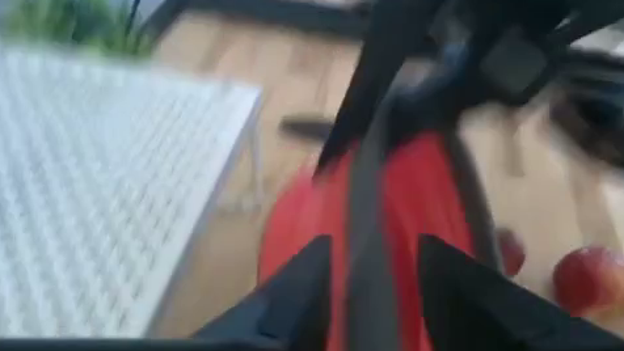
The nearer to the camera, of the point at 185,201 and the point at 569,180, is the point at 185,201.
The nearer to the camera, of the point at 148,148 and the point at 543,292, is the point at 148,148.
The nearer to the camera, of the point at 490,334 and the point at 220,350, is the point at 220,350.
Measured from the camera, the point at 138,335 is 19.6 cm away.
The real-world distance between the point at 543,292 and the point at 148,148 is approximately 34.8 cm.
